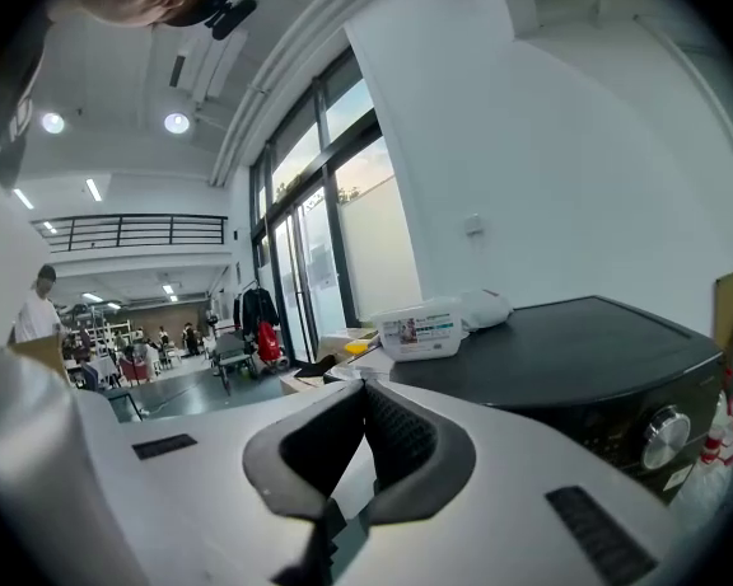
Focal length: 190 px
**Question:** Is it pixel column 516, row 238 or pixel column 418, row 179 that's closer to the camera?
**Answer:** pixel column 516, row 238

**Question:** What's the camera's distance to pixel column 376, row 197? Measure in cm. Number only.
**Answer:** 169.1

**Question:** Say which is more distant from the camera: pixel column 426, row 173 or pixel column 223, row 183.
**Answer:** pixel column 223, row 183

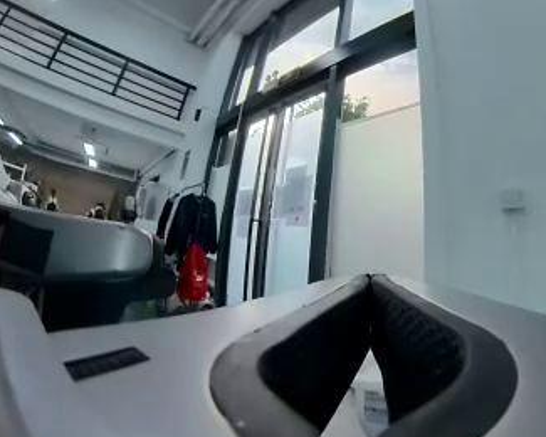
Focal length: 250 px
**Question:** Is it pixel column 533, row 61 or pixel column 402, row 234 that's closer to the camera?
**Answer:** pixel column 533, row 61

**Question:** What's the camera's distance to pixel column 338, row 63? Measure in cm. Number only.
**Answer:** 190.0

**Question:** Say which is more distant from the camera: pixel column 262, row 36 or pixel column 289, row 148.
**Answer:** pixel column 262, row 36

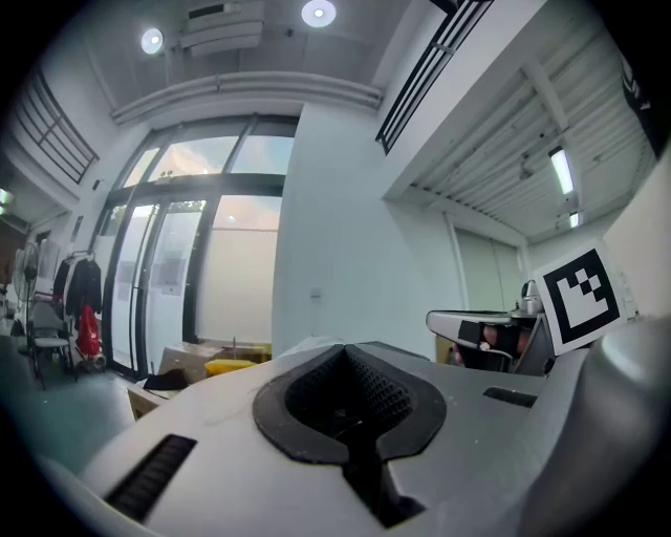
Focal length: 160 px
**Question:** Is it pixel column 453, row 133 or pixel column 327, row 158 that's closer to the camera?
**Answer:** pixel column 453, row 133

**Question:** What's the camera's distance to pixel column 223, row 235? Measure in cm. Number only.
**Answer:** 163.2

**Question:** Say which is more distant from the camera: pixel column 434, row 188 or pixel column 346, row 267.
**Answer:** pixel column 434, row 188

